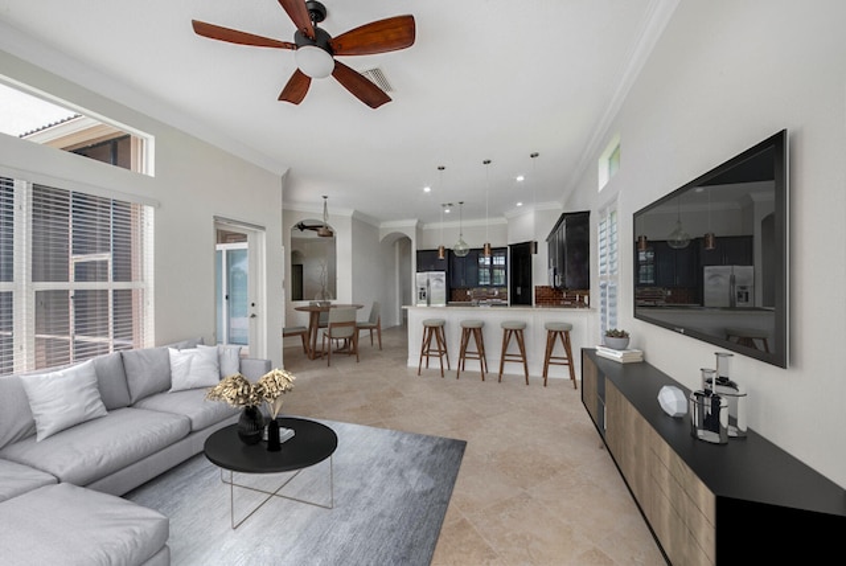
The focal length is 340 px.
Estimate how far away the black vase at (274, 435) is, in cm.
195.2
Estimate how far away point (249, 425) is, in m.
2.00
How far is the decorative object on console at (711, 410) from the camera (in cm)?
135.2
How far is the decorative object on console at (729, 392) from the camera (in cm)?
138.6
